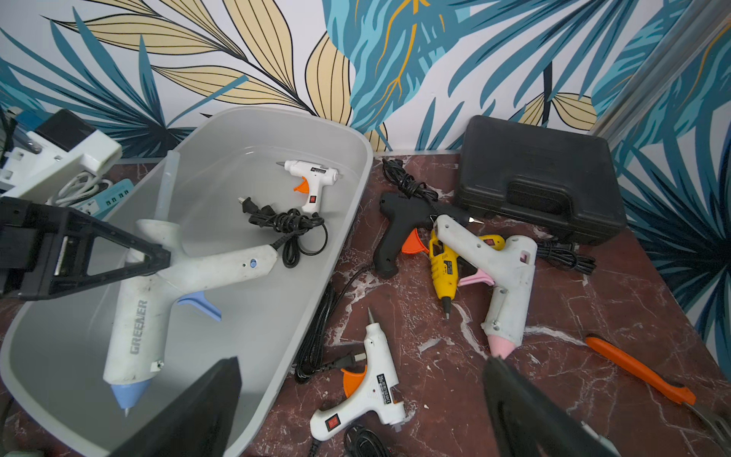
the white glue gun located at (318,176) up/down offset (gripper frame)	Down 0.050 m
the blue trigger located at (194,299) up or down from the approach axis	Down
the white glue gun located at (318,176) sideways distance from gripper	Left 0.079 m
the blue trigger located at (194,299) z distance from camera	0.295 m
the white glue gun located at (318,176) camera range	0.476 m
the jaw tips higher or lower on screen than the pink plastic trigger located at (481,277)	Lower
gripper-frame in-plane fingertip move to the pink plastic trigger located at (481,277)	Right 0.170 m, down 0.135 m
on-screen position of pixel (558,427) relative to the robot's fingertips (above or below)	Below
